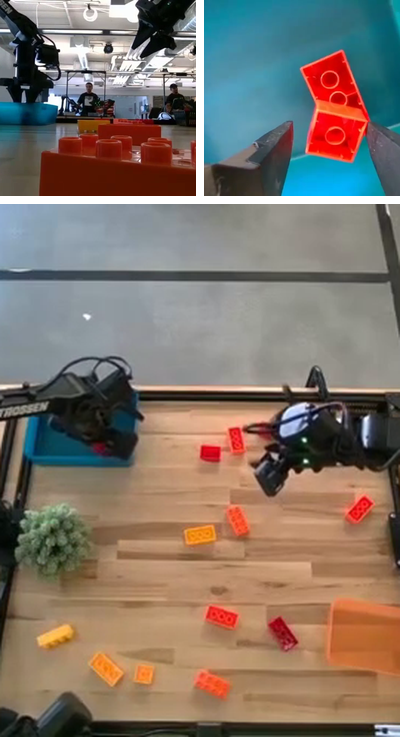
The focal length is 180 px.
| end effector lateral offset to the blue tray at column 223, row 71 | left 93mm |
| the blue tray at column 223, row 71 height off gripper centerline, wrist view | up 26mm |
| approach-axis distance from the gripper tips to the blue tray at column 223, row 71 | 58mm |
